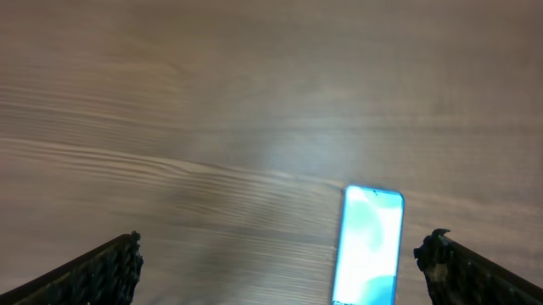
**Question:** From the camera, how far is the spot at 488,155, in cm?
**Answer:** It's 37 cm away.

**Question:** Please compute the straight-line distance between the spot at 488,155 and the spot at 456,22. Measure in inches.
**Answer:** About 8 in.

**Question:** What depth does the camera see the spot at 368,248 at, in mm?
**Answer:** 344 mm, roughly.

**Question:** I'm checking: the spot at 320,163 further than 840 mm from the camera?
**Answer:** Nope.

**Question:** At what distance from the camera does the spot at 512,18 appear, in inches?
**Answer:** About 15 in.

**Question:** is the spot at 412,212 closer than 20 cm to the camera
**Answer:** Nope.

